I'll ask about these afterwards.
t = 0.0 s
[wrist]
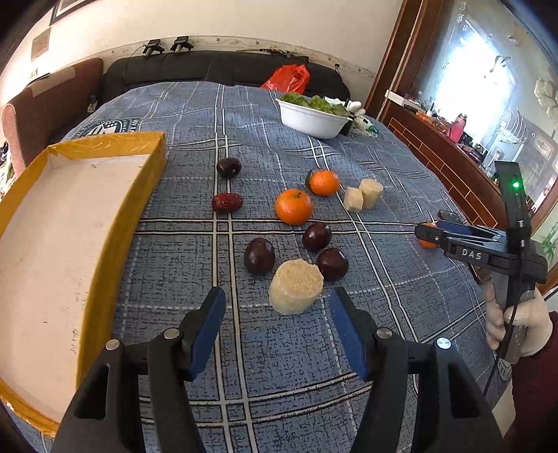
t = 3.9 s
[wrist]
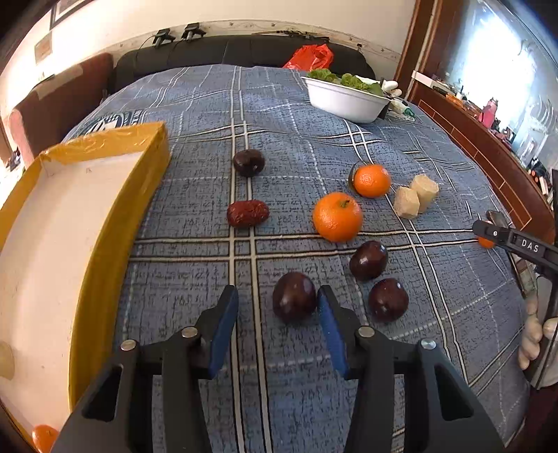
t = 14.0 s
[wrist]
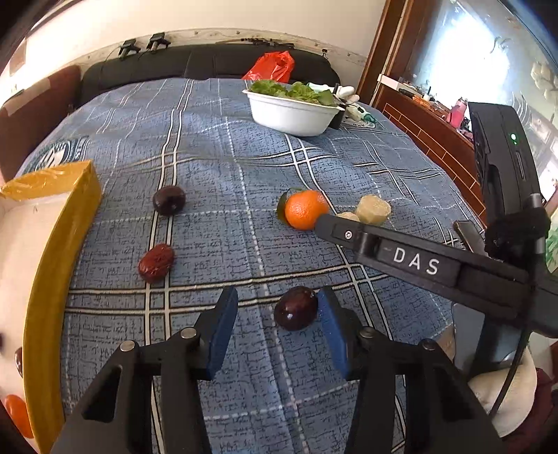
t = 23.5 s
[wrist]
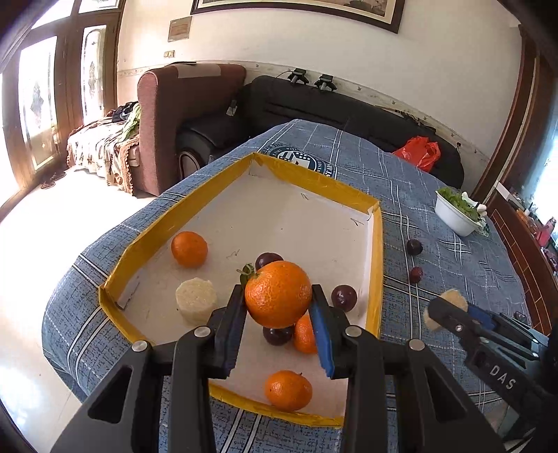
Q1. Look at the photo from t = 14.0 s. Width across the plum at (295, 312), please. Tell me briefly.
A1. 29 millimetres or so.

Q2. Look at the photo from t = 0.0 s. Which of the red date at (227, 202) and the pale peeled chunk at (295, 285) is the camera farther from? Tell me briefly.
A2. The red date, I'd say.

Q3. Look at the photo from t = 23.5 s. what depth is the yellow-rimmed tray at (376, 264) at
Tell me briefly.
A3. Somewhere near 224 millimetres.

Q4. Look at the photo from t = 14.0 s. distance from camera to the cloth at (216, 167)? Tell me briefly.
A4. The camera is 202 millimetres from the cloth at (216, 167).

